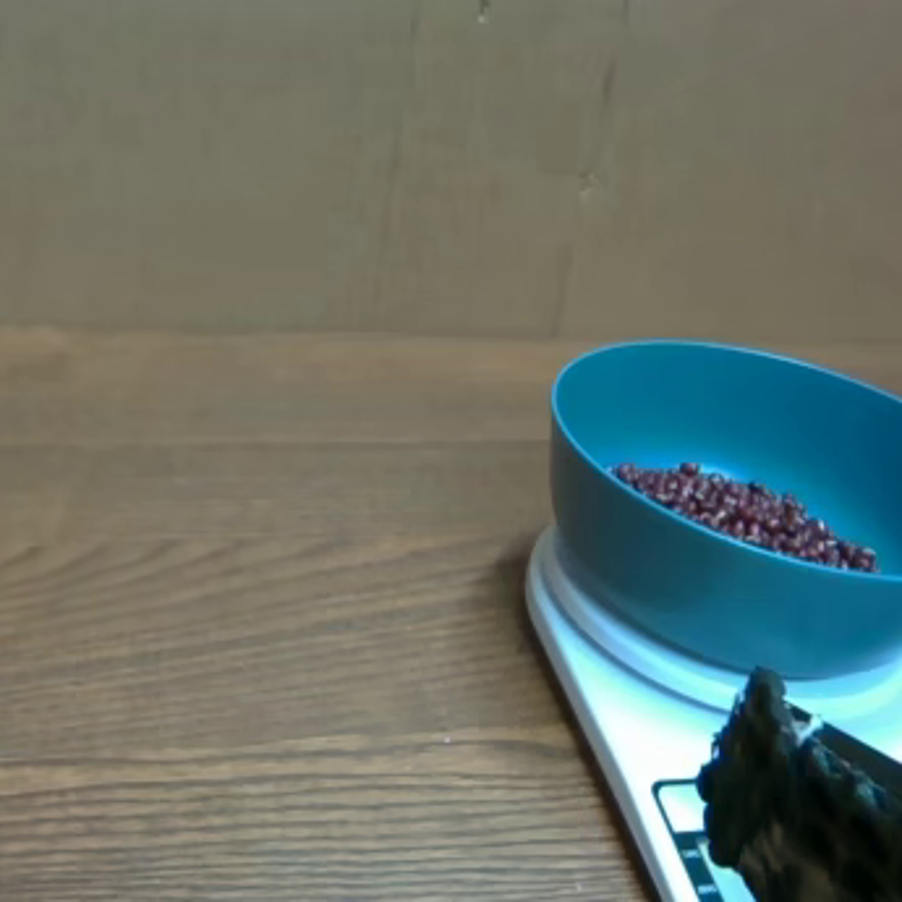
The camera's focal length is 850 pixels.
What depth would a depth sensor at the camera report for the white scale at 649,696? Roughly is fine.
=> About 0.31 metres.
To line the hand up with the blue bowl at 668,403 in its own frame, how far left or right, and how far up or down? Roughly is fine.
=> The in-plane displacement from the gripper axis to the blue bowl at 668,403 amounts to 0.16 metres to the right and 0.09 metres down.
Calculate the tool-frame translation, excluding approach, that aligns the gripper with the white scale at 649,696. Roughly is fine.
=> The gripper should go 0.12 metres to the right and 0.15 metres down.
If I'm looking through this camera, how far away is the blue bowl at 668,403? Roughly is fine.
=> About 0.40 metres.
